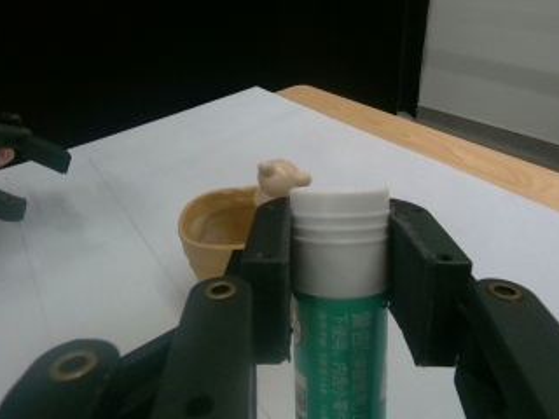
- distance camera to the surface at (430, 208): 346 millimetres
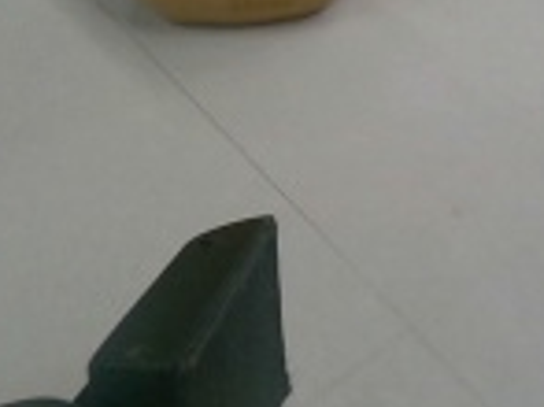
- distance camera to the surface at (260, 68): 268 millimetres
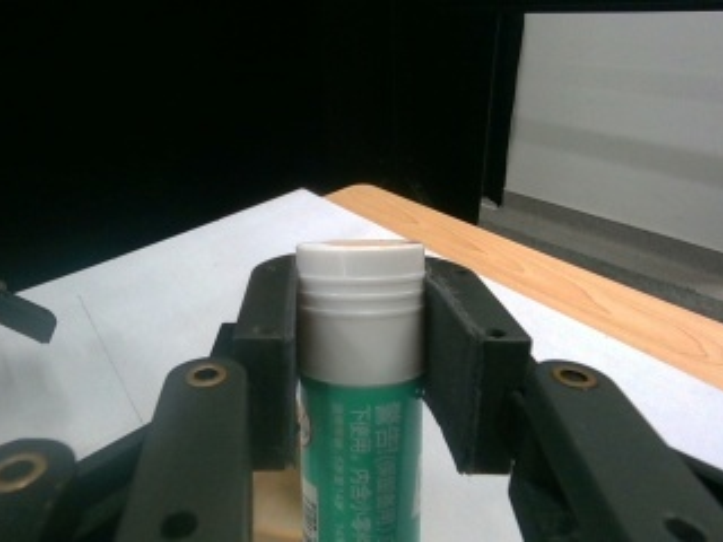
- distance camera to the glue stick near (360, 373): 90 millimetres
